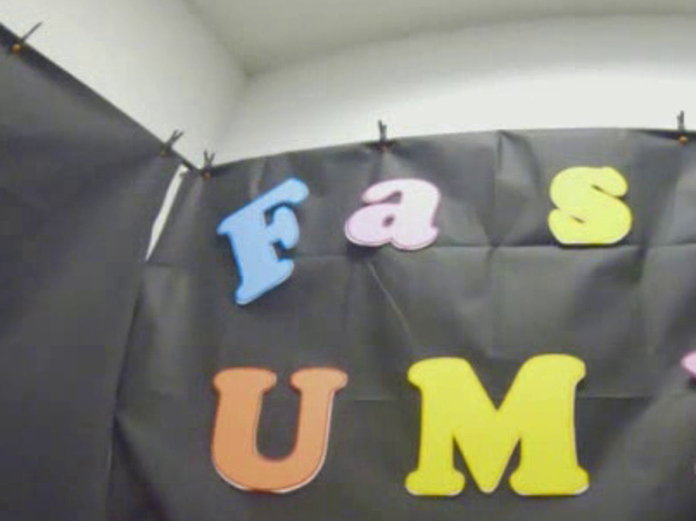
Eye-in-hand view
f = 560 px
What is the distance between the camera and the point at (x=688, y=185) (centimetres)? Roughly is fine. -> Close to 115 cm.
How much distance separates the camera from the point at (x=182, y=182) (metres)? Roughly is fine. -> About 1.53 m.
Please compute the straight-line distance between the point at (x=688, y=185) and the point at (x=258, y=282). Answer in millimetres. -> roughly 1038 mm
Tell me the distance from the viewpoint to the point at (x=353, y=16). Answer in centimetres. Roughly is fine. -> Maybe 214 cm.
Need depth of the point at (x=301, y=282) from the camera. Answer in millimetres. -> 1273 mm from the camera.
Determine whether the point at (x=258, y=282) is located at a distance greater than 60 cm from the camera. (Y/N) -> Y
